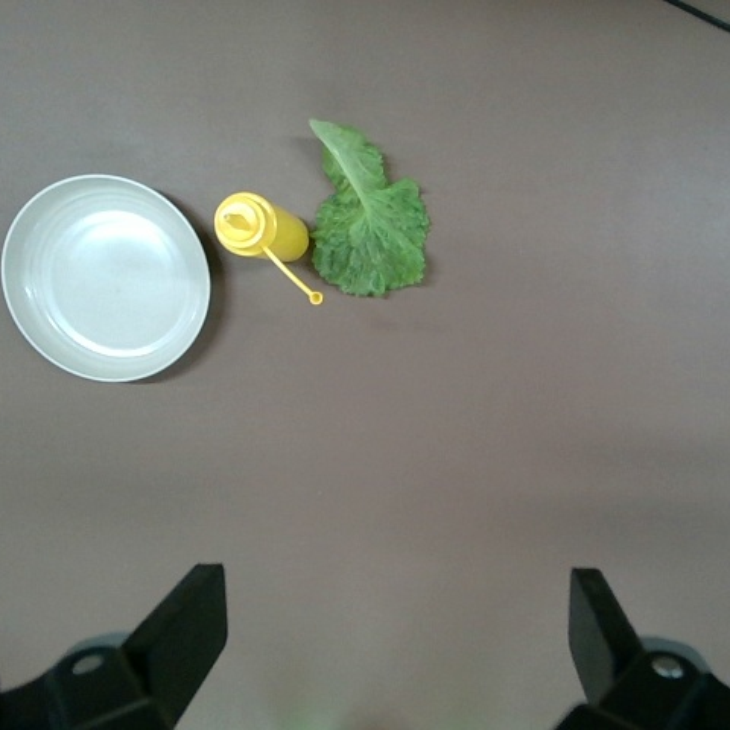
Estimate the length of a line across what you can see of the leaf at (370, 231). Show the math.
Physical size ≈ 14.2 cm
Opposite edges: (369, 143), (372, 294)
Size in pixels = √((372 − 369)² + (294 − 143)²) = 151 px
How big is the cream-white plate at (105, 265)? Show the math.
Physical size ≈ 19.8 cm
Opposite edges: (2, 278), (209, 278)
Size in pixels = 209 − 2 = 207 px
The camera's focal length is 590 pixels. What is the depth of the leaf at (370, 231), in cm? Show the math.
Distance from the camera = focal length × physical size ÷ size in pixels = 590 × 14.2 ÷ 151 = 55.5 cm
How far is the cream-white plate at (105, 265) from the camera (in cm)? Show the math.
Distance from the camera = focal length × physical size ÷ size in pixels = 590 × 19.8 ÷ 207 = 56.4 cm
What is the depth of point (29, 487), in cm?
61.9
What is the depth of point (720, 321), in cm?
60.9
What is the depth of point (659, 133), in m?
0.578
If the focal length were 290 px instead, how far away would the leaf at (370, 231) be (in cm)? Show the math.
Distance from the camera = focal length × physical size ÷ size in pixels = 290 × 14.2 ÷ 151 = 27.3 cm
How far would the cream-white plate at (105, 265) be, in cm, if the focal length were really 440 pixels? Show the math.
Distance from the camera = focal length × physical size ÷ size in pixels = 440 × 19.8 ÷ 207 = 42.1 cm
